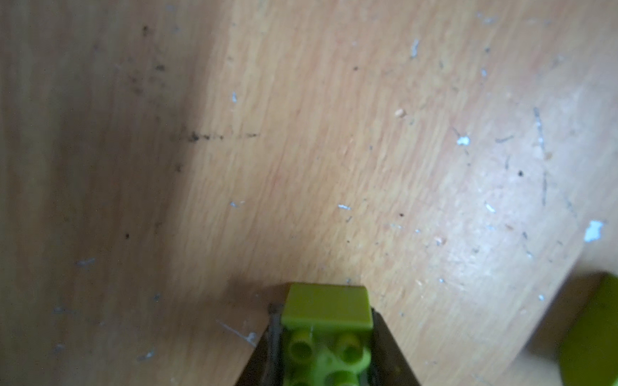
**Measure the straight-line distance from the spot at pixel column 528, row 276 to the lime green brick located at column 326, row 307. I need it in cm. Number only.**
7.8

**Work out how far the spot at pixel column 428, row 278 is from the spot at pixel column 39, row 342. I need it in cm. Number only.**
18.4

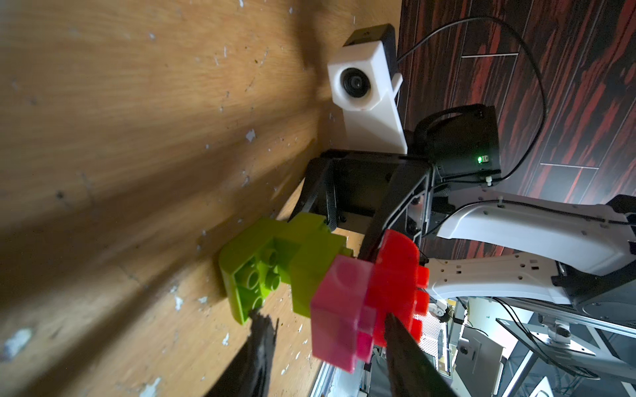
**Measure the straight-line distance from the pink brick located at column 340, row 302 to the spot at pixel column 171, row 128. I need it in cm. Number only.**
9.1

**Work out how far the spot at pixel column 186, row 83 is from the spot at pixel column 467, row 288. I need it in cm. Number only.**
48.3

